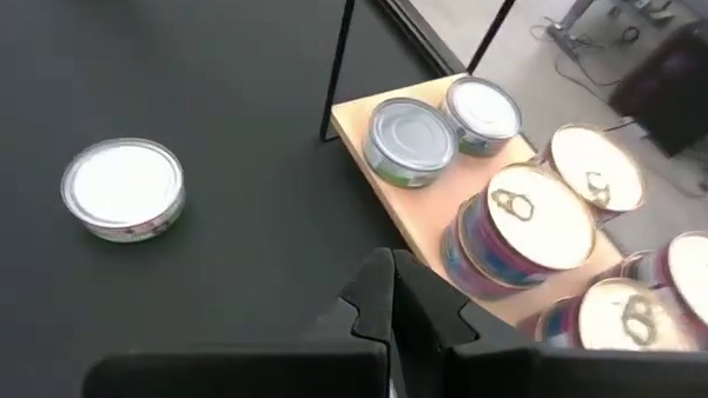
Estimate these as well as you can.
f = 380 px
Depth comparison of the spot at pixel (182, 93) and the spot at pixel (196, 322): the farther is the spot at pixel (182, 93).
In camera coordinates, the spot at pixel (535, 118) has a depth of 1.972 m.
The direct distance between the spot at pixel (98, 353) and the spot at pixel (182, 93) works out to 0.261 m.
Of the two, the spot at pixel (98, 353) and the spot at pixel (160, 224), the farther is the spot at pixel (160, 224).
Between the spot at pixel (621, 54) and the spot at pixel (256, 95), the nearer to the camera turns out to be the spot at pixel (256, 95).
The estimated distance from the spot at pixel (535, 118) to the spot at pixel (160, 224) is 2.042 m.
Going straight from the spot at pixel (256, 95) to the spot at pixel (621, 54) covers 2.594 m.
